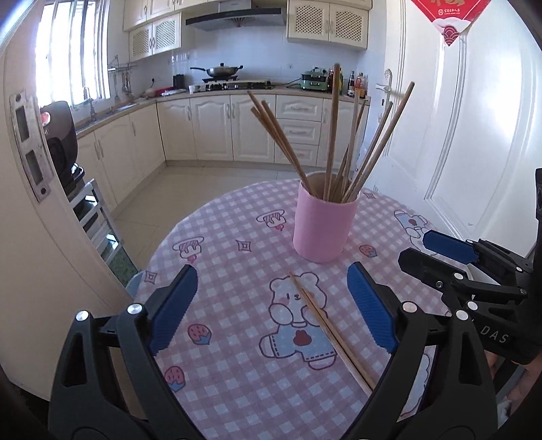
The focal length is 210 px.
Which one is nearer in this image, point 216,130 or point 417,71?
point 417,71

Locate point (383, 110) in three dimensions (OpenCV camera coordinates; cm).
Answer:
(45.1, -39.8, 69.8)

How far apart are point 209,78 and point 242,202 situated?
187.9 cm

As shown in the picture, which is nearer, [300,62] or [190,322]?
[190,322]

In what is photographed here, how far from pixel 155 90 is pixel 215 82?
91.7cm

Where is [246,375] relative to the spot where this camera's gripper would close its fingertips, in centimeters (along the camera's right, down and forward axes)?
(-2.7, 13.9, 3.4)

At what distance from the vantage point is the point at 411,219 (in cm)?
37.0

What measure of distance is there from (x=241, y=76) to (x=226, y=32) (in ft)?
1.91

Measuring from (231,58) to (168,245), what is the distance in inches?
89.03

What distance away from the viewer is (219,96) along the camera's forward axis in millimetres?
1616

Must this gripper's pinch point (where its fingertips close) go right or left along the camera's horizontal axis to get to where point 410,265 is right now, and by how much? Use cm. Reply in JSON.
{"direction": "right", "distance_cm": 9.3}

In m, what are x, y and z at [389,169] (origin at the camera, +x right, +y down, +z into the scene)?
(0.464, -0.156, 0.731)

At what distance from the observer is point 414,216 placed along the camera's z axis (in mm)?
379

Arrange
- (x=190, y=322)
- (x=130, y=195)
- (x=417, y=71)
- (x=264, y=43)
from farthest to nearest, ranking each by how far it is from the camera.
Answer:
(x=264, y=43) > (x=130, y=195) > (x=417, y=71) > (x=190, y=322)

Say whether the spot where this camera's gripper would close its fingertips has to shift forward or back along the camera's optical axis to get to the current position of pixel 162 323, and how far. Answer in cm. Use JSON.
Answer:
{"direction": "back", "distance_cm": 6.4}

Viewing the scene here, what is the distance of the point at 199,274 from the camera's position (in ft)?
0.88

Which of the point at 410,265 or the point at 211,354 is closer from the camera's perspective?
the point at 410,265

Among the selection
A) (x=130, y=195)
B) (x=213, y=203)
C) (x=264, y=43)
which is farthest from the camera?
(x=264, y=43)

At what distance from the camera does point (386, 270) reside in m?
0.28

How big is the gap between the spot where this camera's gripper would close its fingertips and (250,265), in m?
0.17

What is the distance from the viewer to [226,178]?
186.3 cm

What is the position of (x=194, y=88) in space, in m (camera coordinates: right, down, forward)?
(-0.773, -1.192, 1.728)

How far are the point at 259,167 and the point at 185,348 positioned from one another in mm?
1916

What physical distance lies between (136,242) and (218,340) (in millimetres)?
1331

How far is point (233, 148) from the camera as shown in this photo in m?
1.92

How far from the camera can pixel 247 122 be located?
174.8cm

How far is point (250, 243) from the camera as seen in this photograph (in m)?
0.32
